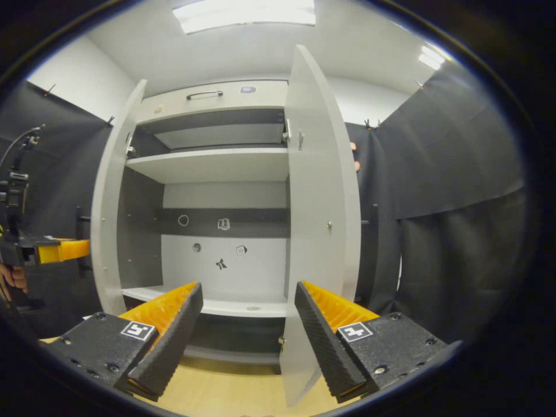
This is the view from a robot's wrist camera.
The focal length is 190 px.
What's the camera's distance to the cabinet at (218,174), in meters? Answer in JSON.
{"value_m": 0.578}
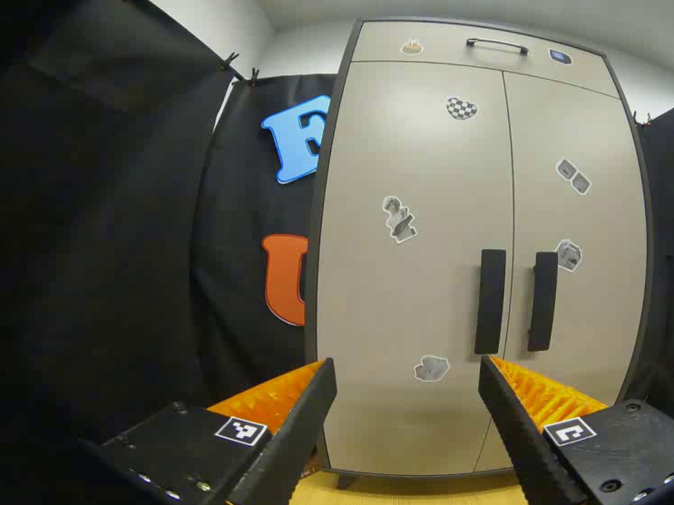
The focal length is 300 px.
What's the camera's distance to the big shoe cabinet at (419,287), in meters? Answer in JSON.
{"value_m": 0.339}
